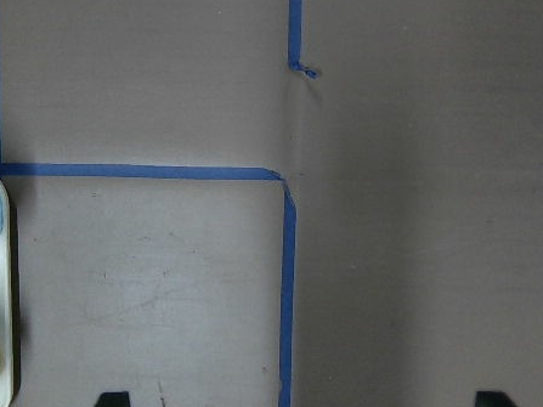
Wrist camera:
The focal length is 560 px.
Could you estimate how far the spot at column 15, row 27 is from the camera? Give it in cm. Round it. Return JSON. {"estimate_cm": 44}
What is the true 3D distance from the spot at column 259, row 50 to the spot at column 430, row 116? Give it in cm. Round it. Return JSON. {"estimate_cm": 15}
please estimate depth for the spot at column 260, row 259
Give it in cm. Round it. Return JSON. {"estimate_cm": 46}
